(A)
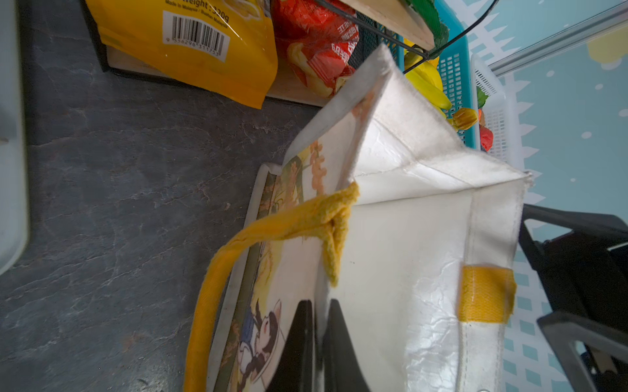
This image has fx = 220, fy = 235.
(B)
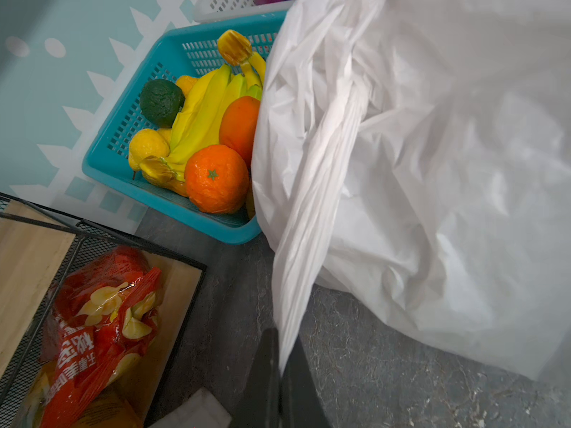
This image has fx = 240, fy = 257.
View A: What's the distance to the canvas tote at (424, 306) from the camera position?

194 mm.

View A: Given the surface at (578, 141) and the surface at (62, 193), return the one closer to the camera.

The surface at (62, 193).

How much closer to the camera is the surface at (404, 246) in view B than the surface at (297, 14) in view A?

154 mm.

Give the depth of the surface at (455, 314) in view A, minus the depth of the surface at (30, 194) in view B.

-145 mm.

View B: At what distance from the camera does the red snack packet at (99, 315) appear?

262 mm.

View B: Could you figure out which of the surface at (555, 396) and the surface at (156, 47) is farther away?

The surface at (156, 47).

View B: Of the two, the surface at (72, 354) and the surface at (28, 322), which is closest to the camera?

The surface at (28, 322).

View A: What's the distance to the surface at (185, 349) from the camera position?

222 mm.

